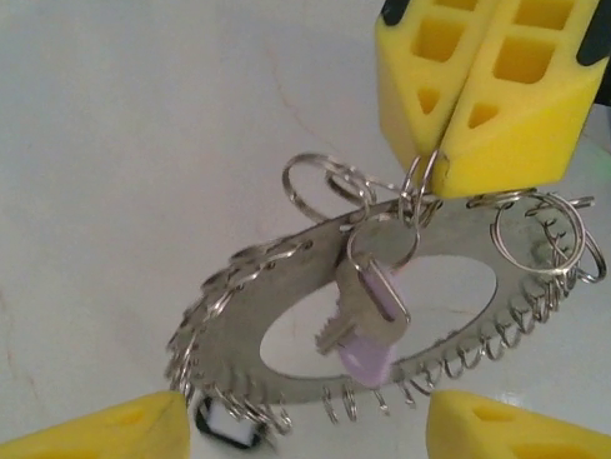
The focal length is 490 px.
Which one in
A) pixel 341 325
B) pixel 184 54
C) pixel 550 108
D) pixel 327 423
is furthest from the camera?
pixel 184 54

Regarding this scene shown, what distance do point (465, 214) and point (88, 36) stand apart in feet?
1.490

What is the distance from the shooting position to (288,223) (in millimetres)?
348

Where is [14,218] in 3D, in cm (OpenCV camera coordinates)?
(-19.9, -0.8, 33.1)

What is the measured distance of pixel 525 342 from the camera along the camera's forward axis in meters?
0.308

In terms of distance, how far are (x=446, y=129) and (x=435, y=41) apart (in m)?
0.024

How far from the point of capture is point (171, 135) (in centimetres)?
39.2

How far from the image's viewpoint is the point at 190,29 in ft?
1.593

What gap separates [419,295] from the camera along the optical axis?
32.1 centimetres

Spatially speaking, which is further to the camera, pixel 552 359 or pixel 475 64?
pixel 552 359

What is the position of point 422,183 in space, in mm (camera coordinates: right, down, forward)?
(25, -10, 106)

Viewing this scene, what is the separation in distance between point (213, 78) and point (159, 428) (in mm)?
406

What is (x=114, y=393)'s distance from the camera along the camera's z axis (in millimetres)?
266

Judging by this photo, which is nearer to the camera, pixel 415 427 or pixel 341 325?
pixel 341 325

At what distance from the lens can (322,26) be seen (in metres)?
0.509

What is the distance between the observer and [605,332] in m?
0.317

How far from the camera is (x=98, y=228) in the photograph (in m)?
0.332

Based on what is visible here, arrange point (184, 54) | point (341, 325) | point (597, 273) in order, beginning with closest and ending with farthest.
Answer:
point (341, 325) < point (597, 273) < point (184, 54)

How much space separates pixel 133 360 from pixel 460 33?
0.805 ft

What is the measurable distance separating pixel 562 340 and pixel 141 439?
12.04 inches

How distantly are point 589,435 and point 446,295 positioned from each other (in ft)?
0.845

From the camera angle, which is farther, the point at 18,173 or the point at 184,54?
the point at 184,54

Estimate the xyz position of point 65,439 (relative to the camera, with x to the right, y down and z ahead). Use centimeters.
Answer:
(-3.6, 3.1, 7.2)
